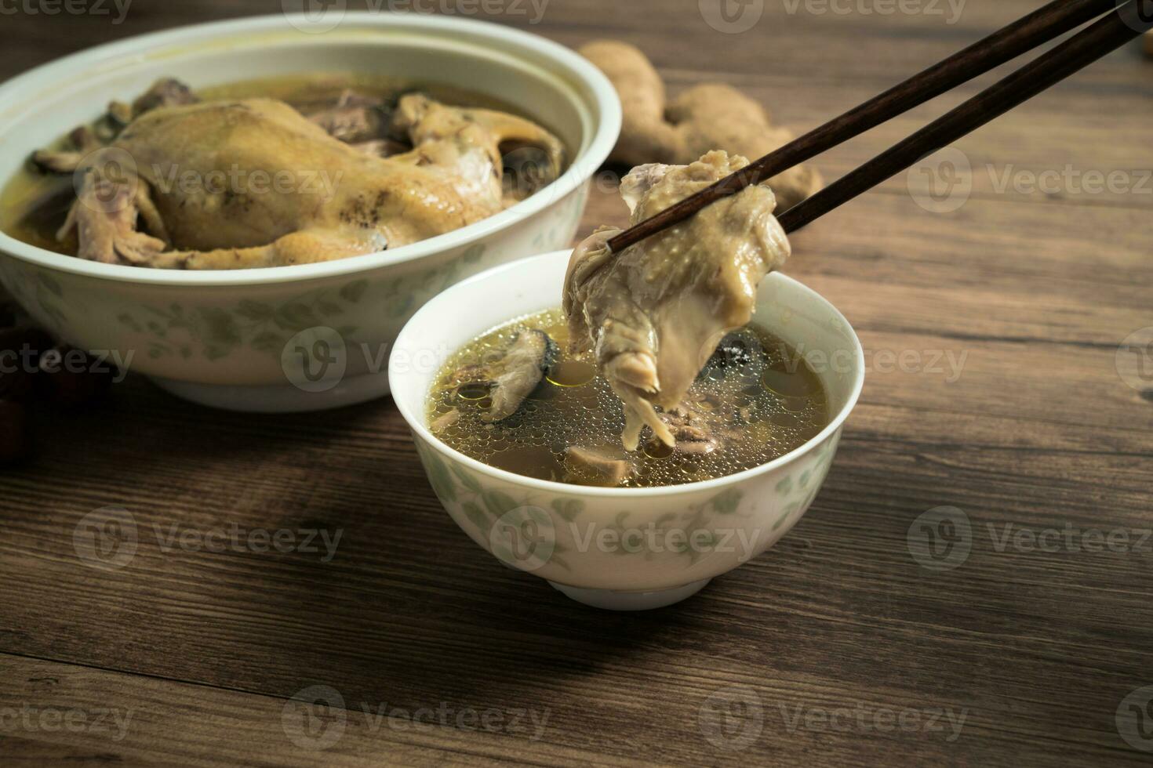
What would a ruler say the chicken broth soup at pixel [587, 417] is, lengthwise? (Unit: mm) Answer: 103
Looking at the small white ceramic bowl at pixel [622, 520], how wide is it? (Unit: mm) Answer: 97
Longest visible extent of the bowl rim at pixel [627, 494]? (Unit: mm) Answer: 106
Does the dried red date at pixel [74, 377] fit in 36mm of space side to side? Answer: yes
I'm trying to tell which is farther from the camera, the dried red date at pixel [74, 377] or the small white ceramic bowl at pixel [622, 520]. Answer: dried red date
